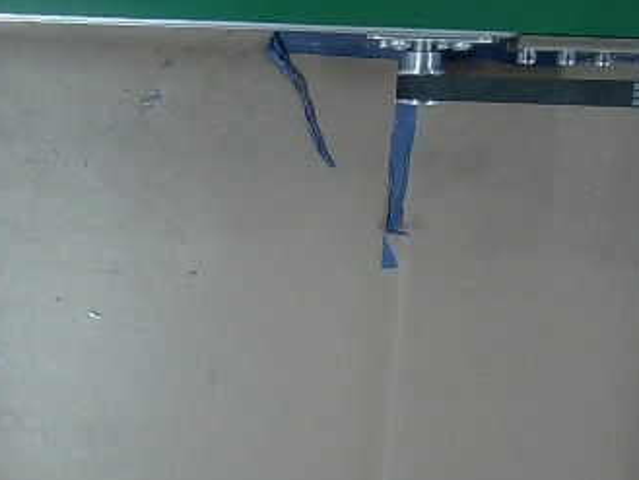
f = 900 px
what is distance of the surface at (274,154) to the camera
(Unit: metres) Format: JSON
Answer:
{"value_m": 0.421}
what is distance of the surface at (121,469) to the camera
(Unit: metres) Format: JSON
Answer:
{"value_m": 0.448}
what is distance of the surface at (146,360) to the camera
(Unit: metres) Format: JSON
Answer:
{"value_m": 0.439}
